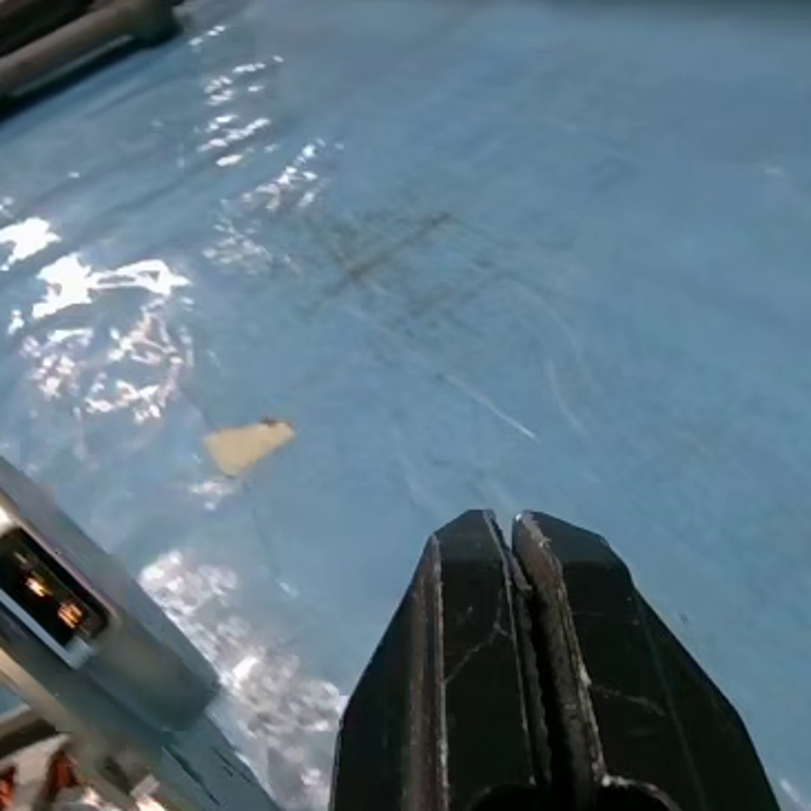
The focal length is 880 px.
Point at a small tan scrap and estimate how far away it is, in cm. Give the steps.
Position in the image: (249, 446)
Opposite edges: (211, 459), (293, 432)
Span in pixels = √((293 - 211)² + (459 - 432)²) = 86 px
Actual span ≈ 2.8 cm
Distance from the camera = focal length × actual span / span in pixels = 880 × 2.8 / 86 = 28.7 cm
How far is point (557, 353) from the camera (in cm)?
24.5
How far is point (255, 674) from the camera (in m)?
0.202
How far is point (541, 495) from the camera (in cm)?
20.9
